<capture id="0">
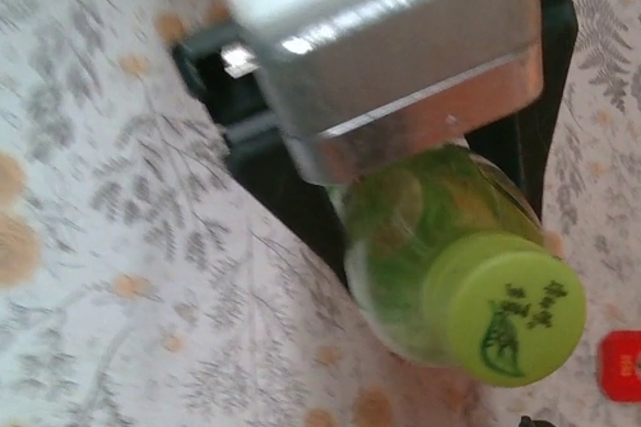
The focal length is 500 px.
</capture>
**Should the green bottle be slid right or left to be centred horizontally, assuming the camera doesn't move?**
Left.

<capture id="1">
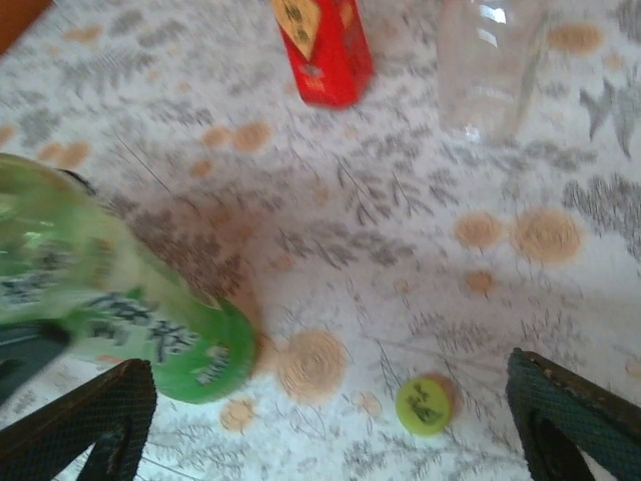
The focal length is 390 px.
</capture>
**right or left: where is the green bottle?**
Left.

